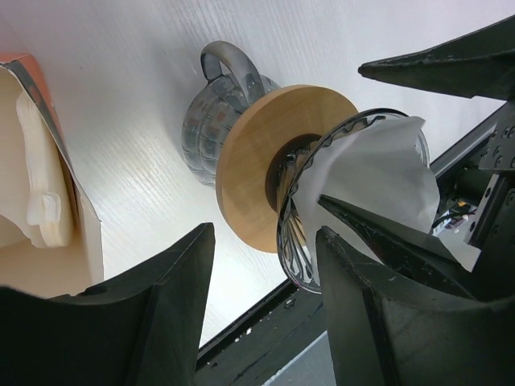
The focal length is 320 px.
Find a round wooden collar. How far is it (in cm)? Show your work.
Location: (294, 112)
Opposite edges: (231, 227), (314, 86)
Span in the image = sqrt((314 - 231)**2 + (227 - 86)**2) = 164 px
True span ~ 10.1 cm
Depth = focal length * true span / span in the image = 320 * 10.1 / 164 = 19.7 cm
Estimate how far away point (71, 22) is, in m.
0.207
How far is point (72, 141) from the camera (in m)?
0.233
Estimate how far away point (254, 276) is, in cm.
37.7
